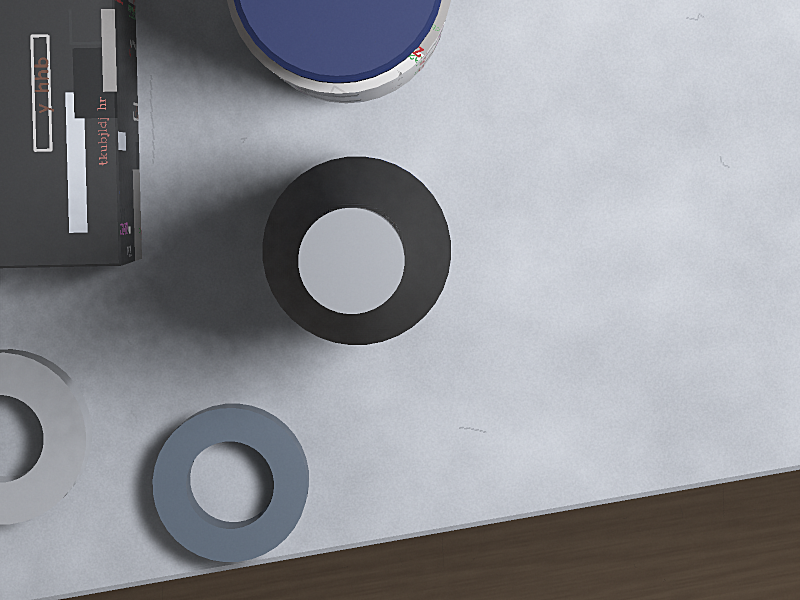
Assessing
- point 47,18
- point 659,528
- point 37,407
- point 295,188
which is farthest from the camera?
point 659,528

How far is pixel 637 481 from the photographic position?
98.4 cm

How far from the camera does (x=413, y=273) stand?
81.1 cm

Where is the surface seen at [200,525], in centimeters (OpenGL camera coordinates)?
(-7.3, -8.2, -96.5)

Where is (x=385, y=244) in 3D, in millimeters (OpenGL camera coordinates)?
(-4, 16, -748)

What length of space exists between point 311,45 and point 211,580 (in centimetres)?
100.9

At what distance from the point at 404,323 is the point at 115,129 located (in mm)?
137

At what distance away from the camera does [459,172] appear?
978mm

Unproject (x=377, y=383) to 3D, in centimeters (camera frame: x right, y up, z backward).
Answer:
(-0.8, -3.1, -98.2)

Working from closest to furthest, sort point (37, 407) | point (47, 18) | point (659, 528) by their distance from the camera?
1. point (47, 18)
2. point (37, 407)
3. point (659, 528)

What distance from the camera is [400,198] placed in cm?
81.8

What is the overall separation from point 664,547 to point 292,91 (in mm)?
879

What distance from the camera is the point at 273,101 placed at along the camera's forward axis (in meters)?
0.977

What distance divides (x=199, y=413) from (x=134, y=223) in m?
0.074

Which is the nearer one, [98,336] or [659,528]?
[98,336]

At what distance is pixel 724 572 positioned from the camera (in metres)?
1.793

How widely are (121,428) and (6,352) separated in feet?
0.172

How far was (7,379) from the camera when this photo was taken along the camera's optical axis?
0.963 metres

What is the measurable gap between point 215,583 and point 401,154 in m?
0.861

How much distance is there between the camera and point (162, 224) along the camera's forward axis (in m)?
0.979

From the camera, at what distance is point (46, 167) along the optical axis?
904mm

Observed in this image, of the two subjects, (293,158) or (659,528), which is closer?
(293,158)

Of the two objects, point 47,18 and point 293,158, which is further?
point 293,158
